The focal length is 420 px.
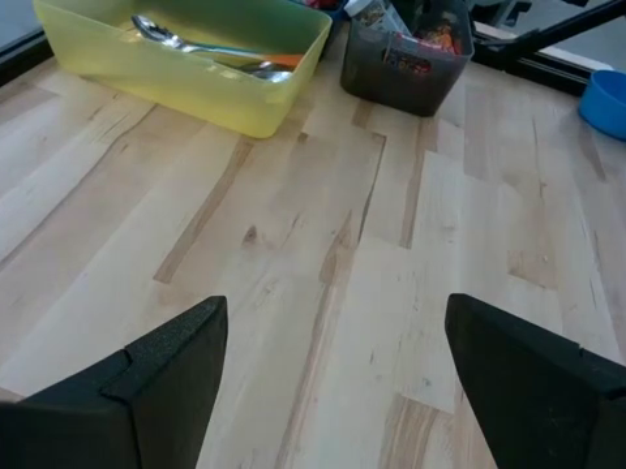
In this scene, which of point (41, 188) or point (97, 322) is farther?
point (41, 188)

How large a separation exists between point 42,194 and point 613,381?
35.8 cm

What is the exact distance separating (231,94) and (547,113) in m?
0.447

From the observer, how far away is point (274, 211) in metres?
0.354

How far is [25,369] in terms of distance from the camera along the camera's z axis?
0.231 metres

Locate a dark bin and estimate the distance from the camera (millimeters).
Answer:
[403,72], 473 millimeters

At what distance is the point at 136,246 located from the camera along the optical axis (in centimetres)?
30.1

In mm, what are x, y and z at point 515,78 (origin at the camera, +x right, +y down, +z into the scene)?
(306, -235, 644)

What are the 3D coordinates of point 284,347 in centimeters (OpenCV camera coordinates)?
(-1.9, 7.4, 27.6)

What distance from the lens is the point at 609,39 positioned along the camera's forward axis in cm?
306.9

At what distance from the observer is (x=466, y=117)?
53.0cm

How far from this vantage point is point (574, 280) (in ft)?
1.236

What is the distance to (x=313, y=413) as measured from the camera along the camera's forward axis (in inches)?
9.92

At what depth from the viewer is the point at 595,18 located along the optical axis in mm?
586

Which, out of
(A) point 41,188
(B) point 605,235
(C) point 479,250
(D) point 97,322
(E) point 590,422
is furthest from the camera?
(B) point 605,235

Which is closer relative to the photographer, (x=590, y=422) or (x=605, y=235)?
(x=590, y=422)

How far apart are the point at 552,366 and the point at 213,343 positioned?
2.55 inches

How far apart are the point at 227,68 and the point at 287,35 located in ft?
0.575
